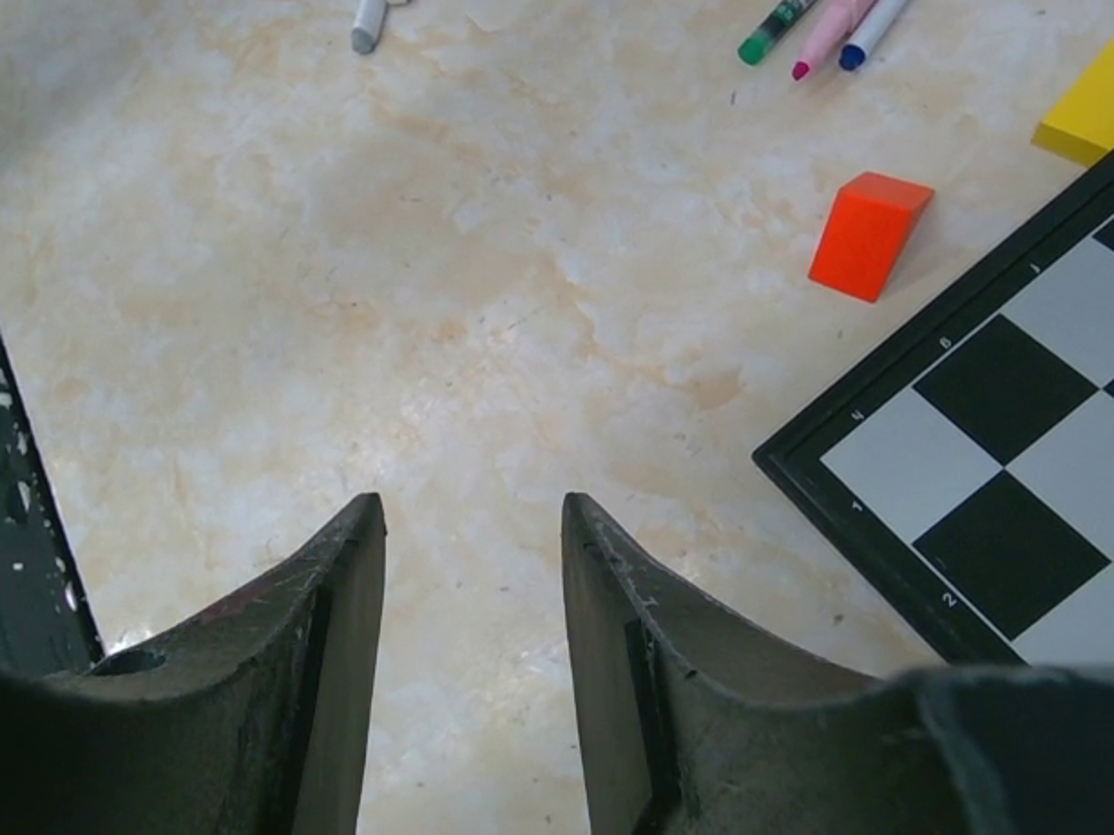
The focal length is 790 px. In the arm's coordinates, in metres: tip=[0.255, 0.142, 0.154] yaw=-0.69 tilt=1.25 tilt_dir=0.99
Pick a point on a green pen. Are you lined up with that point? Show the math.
Green pen: at (790, 6)
Going straight down, the gripper lands at: (610, 601)
Gap right in the image ≈ 0.089 m
Gap up in the image ≈ 0.230 m
Image right, in the arm's axes = (cos(yaw), sin(yaw)) = (cos(-0.69), sin(-0.69)) = (0.771, -0.637)
Image up, in the arm's axes = (-sin(yaw), cos(yaw)) = (0.637, 0.771)
Move = gap right * image right + gap up * image up = 0.089 * (0.771, -0.637) + 0.230 * (0.637, 0.771) = (0.215, 0.121) m
New position = tip + move = (0.255, 0.142) + (0.215, 0.121) = (0.470, 0.263) m
Distance to move = sqrt(0.215^2 + 0.121^2) = 0.247 m
Lined up (within 0.02 m)? 0.247 >= 0.02, so no
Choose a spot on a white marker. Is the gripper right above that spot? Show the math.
White marker: at (881, 19)
Going straight down, the gripper lands at: (610, 601)
Gap right in the image ≈ 0.120 m
Gap up in the image ≈ 0.212 m
Image right, in the arm's axes = (cos(yaw), sin(yaw)) = (cos(-0.69), sin(-0.69)) = (0.771, -0.637)
Image up, in the arm's axes = (-sin(yaw), cos(yaw)) = (0.637, 0.771)
Move = gap right * image right + gap up * image up = 0.120 * (0.771, -0.637) + 0.212 * (0.637, 0.771) = (0.228, 0.087) m
New position = tip + move = (0.255, 0.142) + (0.228, 0.087) = (0.483, 0.229) m
Distance to move = sqrt(0.228^2 + 0.087^2) = 0.244 m
Lined up (within 0.02 m)? 0.244 >= 0.02, so no
